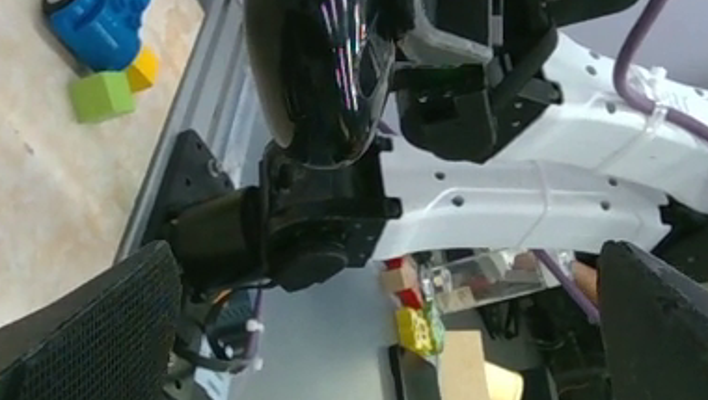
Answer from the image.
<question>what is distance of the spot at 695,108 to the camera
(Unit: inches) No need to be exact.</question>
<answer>roughly 18in</answer>
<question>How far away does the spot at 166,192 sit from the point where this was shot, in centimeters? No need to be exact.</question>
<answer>roughly 55cm</answer>
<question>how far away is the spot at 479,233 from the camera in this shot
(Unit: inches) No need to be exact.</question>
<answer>roughly 20in</answer>
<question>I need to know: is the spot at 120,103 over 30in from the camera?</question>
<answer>no</answer>
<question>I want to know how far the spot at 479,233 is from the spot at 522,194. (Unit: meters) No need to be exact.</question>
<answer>roughly 0.04m</answer>
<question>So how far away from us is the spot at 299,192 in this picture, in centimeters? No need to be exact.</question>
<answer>roughly 47cm</answer>
